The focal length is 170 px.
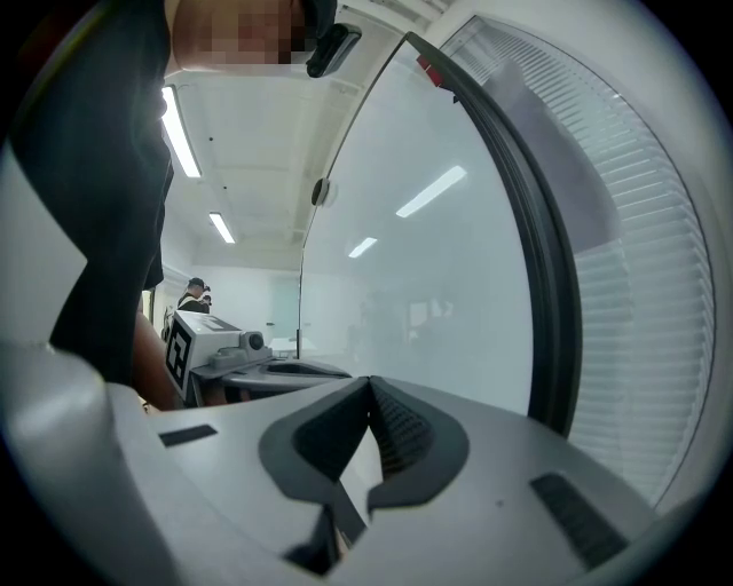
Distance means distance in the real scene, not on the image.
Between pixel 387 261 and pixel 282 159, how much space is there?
3.041 metres

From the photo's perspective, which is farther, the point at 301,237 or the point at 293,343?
the point at 301,237

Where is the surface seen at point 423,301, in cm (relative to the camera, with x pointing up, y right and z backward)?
(-0.8, 4.4, -13.8)

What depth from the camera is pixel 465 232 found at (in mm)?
102

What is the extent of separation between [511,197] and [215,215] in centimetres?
365.7

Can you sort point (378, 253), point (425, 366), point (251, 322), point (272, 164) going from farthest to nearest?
point (251, 322), point (272, 164), point (378, 253), point (425, 366)

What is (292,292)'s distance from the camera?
4.485 m

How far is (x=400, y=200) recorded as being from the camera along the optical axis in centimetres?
17.2

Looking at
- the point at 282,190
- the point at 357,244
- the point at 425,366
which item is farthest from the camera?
the point at 282,190

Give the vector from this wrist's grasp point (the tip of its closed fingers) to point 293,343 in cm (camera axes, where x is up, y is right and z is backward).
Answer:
(-83.0, -128.5, -262.6)

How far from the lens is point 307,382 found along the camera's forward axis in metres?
0.114

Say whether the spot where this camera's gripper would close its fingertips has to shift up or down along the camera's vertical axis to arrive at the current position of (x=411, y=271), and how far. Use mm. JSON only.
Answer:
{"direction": "up", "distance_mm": 72}

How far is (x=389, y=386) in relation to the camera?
0.301ft

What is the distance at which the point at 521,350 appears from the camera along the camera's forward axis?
6.6 centimetres

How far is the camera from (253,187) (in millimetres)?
2491

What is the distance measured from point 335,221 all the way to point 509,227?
0.406 metres

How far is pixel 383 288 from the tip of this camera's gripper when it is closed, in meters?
0.109

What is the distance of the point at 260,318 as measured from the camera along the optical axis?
13.379 feet

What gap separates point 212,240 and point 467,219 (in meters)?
5.903

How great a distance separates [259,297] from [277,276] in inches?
29.30

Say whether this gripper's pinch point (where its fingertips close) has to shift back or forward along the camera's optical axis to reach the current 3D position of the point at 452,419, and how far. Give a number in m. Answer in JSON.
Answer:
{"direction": "back", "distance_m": 0.050}

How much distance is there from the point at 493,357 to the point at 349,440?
93mm

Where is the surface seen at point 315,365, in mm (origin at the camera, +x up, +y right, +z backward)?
(-69, -51, -151)

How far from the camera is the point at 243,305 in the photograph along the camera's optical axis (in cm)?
394.4

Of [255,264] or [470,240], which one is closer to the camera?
[470,240]

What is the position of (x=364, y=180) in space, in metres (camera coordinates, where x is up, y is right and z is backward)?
(0.191, -0.008, -0.264)
